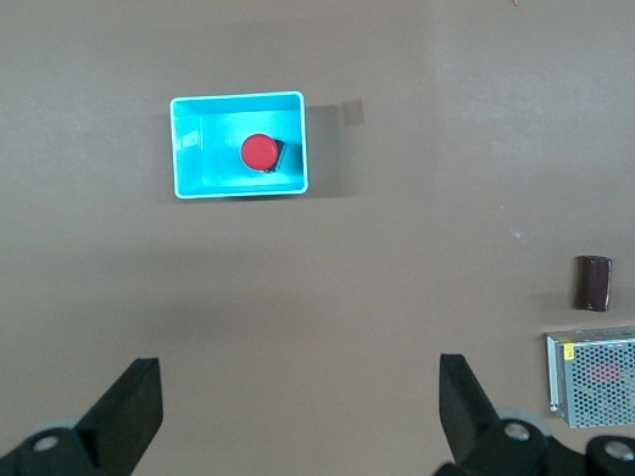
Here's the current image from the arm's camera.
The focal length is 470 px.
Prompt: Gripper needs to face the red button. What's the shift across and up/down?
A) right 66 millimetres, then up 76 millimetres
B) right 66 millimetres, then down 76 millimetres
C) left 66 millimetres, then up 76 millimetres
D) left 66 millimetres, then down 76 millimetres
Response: C)

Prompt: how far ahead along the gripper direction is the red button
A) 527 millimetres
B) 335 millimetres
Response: B)

